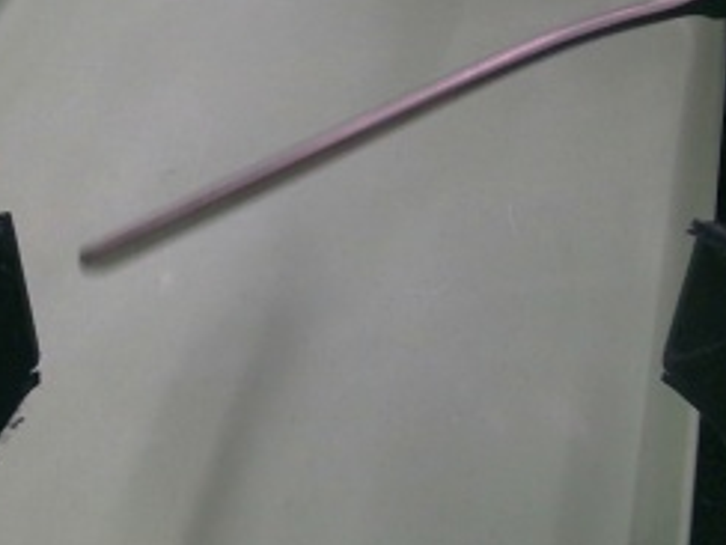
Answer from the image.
The actual distance between the spot at (81, 498) and the spot at (688, 311) is close to 153 millimeters.
Of the spot at (647, 358) and the spot at (81, 498), the one sitting further away is the spot at (647, 358).
In terms of distance to the camera, between the spot at (459, 198) and the spot at (667, 472) the larger belongs to the spot at (459, 198).
The estimated depth of the spot at (688, 311) from the camera is 86 millimeters.
The 3D distance between the spot at (667, 472) and the spot at (647, 358) comes to 36 millimeters.
